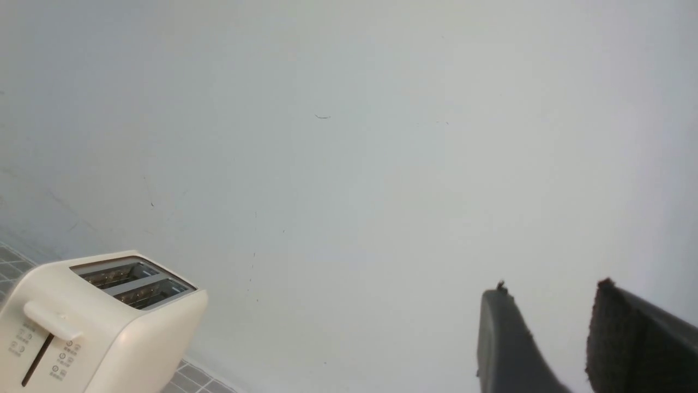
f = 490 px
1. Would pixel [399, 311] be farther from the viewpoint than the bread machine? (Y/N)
Y.
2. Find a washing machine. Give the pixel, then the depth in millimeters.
Not in this picture.
